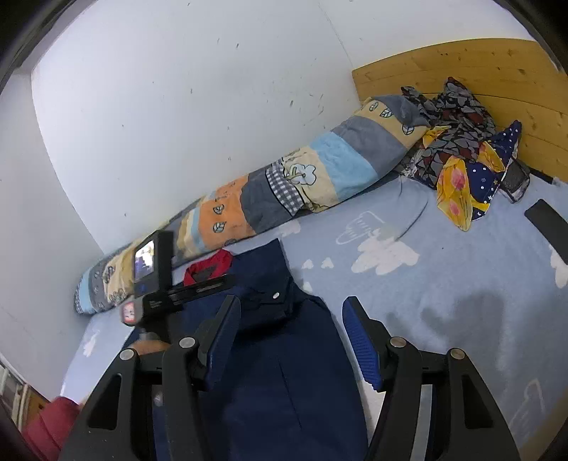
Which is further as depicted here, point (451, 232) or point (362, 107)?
point (362, 107)

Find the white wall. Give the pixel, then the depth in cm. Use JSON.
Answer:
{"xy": [177, 106], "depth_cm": 88.1}

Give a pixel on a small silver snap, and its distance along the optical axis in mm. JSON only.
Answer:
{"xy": [275, 295], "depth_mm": 416}

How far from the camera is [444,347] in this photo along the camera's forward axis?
209mm

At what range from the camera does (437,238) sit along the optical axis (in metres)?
0.364

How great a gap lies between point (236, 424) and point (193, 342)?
0.275 metres

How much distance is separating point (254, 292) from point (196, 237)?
35.7 cm

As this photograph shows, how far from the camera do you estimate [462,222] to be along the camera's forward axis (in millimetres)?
351

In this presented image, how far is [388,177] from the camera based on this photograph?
640 millimetres

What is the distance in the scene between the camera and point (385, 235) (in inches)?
17.50

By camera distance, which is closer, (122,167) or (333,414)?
(333,414)

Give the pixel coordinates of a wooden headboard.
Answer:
[461, 67]

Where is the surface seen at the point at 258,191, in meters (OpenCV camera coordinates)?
(-0.087, -0.166, 0.672)

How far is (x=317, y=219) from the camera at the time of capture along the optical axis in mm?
626

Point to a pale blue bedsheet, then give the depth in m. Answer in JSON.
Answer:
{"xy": [443, 283], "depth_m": 0.284}

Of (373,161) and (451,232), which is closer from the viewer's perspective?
(451,232)

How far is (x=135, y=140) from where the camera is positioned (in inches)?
35.50

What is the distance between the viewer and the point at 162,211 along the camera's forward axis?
3.732ft

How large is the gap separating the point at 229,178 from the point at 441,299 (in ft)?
3.694

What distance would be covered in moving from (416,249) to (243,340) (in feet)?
1.203

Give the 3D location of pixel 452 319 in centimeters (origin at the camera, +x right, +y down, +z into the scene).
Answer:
(23.7, 10.7, 23.1)
